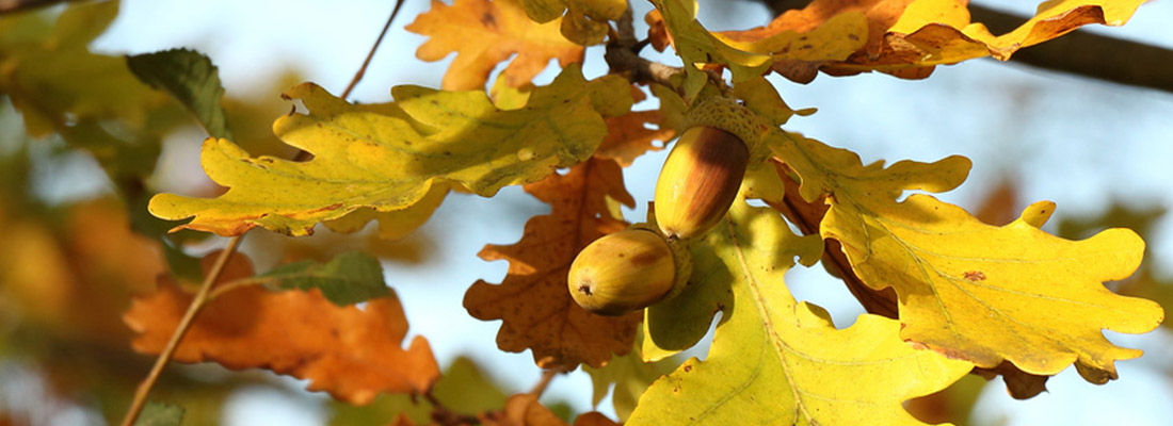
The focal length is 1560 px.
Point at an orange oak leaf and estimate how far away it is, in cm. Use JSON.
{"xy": [292, 339], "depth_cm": 39.1}
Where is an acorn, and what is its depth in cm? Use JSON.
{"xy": [707, 167], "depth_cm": 27.2}
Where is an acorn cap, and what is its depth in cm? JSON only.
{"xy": [732, 125], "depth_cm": 27.4}
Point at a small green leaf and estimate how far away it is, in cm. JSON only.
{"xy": [335, 277], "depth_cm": 36.0}
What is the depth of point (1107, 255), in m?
0.278
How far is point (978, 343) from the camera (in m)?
0.258
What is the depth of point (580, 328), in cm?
32.8
